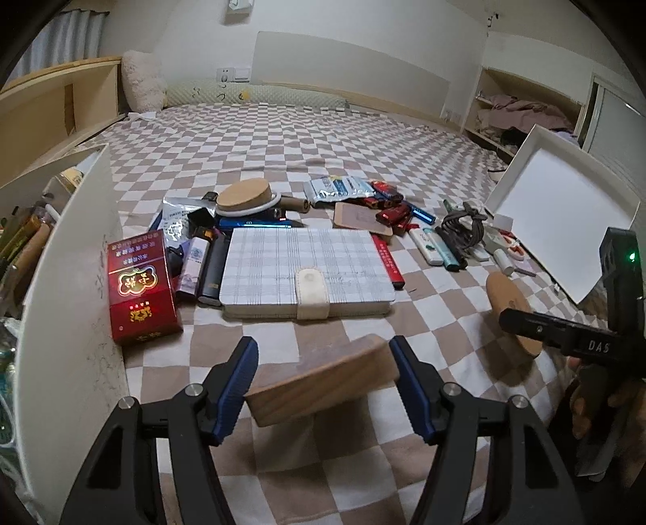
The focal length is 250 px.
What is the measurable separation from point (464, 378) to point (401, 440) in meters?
0.08

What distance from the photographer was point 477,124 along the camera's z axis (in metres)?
1.21

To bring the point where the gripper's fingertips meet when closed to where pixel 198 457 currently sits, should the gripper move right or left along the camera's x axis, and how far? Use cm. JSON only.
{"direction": "left", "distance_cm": 3.2}

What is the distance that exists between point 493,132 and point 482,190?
1035 mm

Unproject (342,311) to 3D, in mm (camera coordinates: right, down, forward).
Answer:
(18, 28, 200)

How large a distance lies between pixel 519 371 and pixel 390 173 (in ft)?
1.50

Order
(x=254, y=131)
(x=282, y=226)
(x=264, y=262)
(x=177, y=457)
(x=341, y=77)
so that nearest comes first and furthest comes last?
(x=177, y=457)
(x=264, y=262)
(x=282, y=226)
(x=254, y=131)
(x=341, y=77)

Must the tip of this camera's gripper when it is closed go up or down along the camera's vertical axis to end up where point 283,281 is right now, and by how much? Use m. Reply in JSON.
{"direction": "up", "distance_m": 0.031}

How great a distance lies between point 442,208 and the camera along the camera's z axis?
405 mm

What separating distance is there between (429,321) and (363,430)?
0.12 metres

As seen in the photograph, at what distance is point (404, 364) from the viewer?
92 millimetres

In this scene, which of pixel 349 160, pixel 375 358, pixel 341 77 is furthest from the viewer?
pixel 341 77

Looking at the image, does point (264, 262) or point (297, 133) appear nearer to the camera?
point (264, 262)

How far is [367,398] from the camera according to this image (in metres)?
0.15

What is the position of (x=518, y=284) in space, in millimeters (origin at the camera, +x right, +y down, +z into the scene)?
(295, 11, 282)

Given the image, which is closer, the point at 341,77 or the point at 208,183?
the point at 208,183

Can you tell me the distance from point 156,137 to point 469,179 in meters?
0.91

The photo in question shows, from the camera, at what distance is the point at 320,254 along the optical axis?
0.763ft

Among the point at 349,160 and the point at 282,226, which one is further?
the point at 349,160

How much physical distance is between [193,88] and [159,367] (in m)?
1.22

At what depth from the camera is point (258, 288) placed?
0.19 meters

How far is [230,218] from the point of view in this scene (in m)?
0.26

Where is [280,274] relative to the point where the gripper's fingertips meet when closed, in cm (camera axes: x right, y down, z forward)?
(-3.4, -3.7, 7.7)

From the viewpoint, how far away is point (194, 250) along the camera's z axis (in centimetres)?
20.4

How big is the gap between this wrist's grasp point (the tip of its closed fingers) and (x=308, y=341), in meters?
0.05

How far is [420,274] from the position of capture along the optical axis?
0.871 feet

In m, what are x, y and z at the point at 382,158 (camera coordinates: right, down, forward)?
(0.158, -0.302, 0.566)
